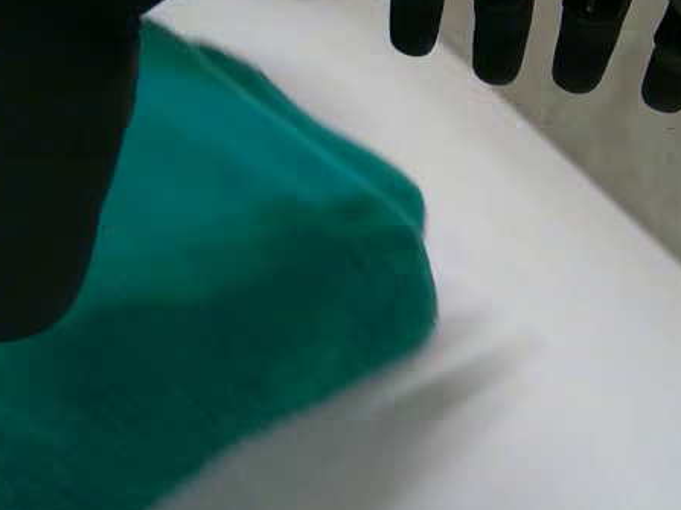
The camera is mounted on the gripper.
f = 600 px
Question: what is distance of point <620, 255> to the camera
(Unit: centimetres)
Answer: About 49.5 cm from the camera.

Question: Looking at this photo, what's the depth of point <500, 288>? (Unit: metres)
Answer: I'd estimate 0.341 m.

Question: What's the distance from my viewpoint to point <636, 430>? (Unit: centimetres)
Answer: 30.0 cm from the camera.

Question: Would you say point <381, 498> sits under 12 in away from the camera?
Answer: yes

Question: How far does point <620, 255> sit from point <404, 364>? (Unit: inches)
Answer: I'd say 12.8 in.

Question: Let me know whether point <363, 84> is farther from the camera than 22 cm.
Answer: yes

